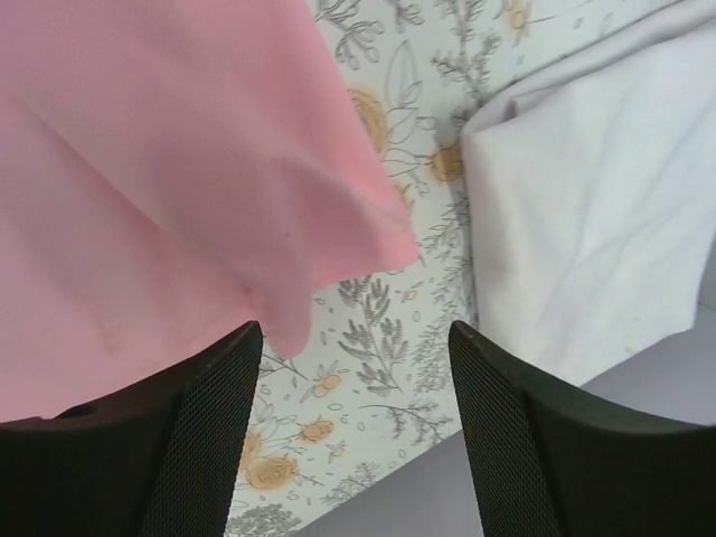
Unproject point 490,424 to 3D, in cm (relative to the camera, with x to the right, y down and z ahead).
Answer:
(3.1, 3.5, 10.2)

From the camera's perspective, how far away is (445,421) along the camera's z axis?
319 mm

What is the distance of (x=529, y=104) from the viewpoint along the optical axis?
19.6cm

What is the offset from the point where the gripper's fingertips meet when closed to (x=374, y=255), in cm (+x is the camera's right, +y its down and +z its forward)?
(0.9, -2.7, 5.5)

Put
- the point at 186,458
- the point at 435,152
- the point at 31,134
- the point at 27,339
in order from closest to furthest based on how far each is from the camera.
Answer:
the point at 186,458, the point at 31,134, the point at 27,339, the point at 435,152

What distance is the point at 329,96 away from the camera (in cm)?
16.9

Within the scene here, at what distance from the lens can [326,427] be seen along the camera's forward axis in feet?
0.884

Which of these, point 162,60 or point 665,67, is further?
point 665,67

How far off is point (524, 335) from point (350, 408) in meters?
0.112

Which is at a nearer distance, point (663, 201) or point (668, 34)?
point (668, 34)

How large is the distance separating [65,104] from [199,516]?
0.131 m

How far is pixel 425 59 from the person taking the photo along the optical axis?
182 mm

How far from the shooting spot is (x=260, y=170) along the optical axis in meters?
0.172

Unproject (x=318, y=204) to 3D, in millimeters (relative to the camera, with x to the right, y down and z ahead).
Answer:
(-17, -29, 186)

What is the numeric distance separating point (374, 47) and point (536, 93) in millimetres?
80

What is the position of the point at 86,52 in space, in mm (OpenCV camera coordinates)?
(-85, -69, 136)

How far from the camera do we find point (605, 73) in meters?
0.201

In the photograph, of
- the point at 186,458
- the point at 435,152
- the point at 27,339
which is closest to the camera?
the point at 186,458

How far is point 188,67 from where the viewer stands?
149 mm

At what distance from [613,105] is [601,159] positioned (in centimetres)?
2.5

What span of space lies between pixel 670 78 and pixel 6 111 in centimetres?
27.9

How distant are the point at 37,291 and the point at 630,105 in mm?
271

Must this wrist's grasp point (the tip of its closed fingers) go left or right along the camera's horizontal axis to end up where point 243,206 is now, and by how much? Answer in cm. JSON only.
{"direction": "left", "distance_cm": 4.5}

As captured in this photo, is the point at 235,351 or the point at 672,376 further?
the point at 672,376

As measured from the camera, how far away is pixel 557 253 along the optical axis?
0.226 m

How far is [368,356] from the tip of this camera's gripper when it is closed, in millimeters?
108

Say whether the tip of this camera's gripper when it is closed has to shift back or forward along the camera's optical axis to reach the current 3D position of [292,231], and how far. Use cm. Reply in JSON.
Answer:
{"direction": "forward", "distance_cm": 4.0}
